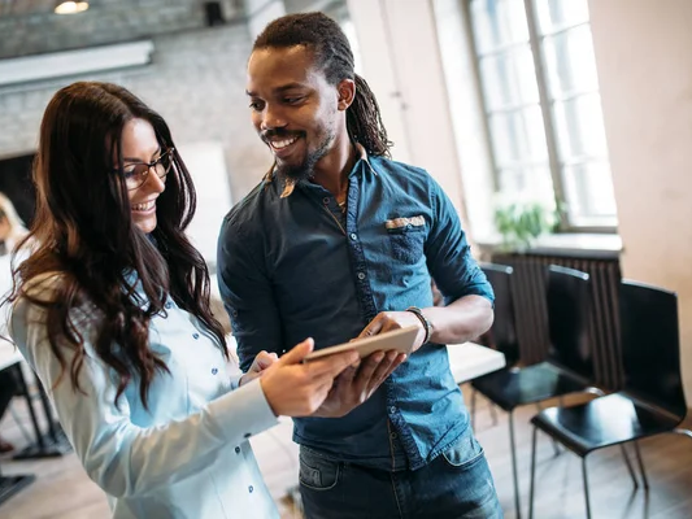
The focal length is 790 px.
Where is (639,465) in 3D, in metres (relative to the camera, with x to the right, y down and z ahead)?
(1.19, 0.83, 3.21)

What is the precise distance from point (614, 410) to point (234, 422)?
2.11 metres

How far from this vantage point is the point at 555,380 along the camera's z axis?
346 cm

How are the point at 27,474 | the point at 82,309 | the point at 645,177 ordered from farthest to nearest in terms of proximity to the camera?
the point at 27,474, the point at 645,177, the point at 82,309

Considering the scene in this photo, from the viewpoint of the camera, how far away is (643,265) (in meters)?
3.83

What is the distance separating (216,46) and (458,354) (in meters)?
6.17

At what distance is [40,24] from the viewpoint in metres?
7.76

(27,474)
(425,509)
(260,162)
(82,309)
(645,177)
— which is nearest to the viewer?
(82,309)

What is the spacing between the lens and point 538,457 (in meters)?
3.78

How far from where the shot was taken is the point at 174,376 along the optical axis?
125cm

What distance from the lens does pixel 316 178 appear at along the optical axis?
1656mm

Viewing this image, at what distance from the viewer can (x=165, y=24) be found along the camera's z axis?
26.7 feet

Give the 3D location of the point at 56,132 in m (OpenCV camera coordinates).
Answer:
(-0.43, -0.19, 1.17)

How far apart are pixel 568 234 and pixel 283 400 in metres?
3.99

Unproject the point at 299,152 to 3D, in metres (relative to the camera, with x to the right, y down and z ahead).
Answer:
(-0.09, -0.21, 1.55)

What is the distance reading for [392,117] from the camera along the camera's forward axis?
5.73 metres

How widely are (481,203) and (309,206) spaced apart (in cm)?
402

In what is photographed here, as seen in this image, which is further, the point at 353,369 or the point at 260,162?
the point at 260,162

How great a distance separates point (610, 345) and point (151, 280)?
11.1ft

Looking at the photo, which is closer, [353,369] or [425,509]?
[353,369]

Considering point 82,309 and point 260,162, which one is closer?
point 82,309

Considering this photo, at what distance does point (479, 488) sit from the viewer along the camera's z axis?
5.20 feet

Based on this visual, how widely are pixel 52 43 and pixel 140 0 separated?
980 millimetres
